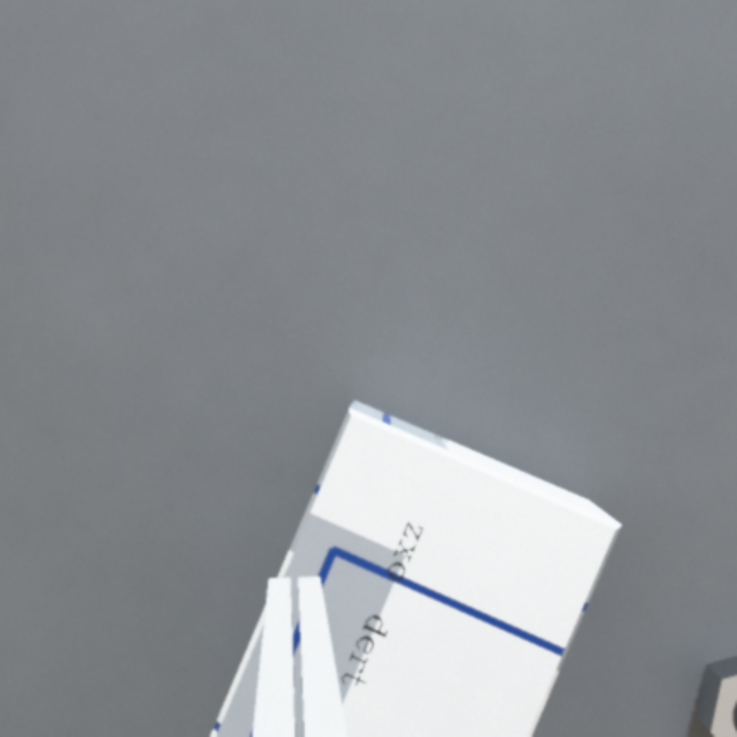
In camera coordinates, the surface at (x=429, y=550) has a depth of 6.1 inches.
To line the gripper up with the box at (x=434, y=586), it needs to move 0.9 inches right.
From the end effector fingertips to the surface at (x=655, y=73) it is 4.7 inches.
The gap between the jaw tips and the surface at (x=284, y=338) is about 2.7 inches.
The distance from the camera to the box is 6.1 inches.
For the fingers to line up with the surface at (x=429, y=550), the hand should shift 0.9 inches right.
